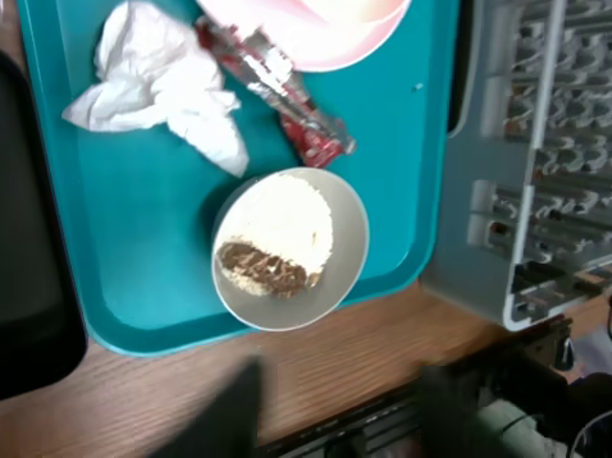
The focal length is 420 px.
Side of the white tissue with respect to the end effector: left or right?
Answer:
It's left for the white tissue.
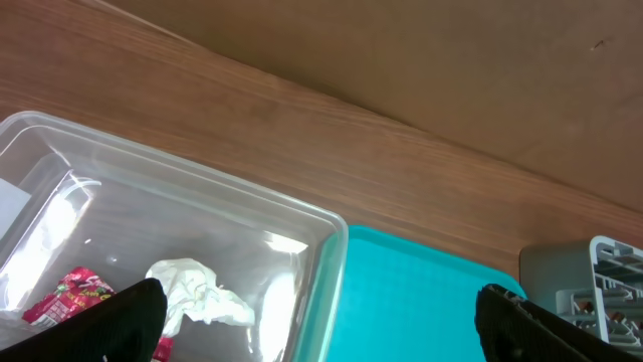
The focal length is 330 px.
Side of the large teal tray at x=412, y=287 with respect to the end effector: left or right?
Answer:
It's right for the large teal tray.
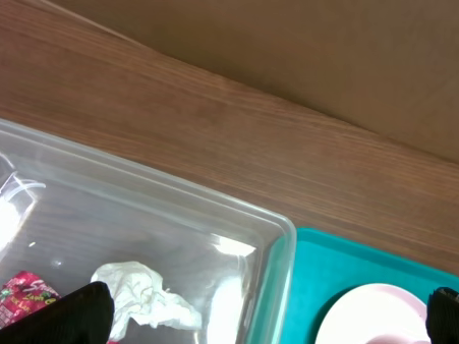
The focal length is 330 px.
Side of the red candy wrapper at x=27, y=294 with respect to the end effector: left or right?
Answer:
It's left for the red candy wrapper at x=27, y=294.
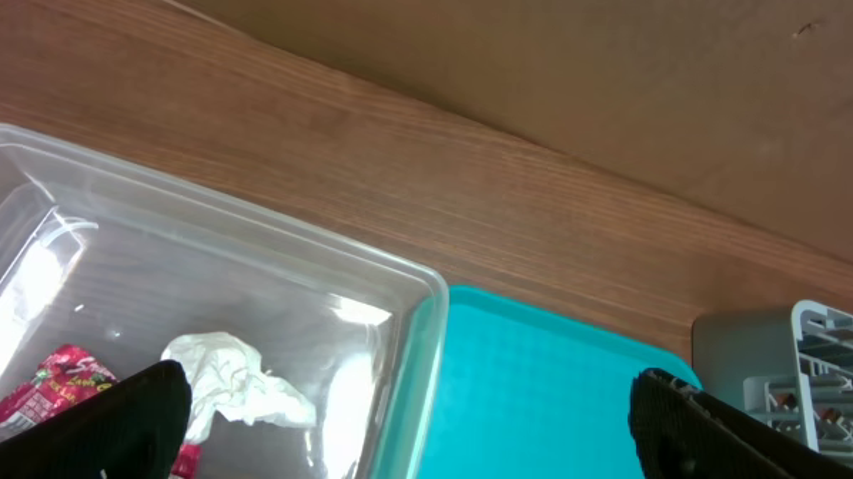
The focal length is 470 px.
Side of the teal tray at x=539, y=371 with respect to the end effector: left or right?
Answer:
It's right for the teal tray.
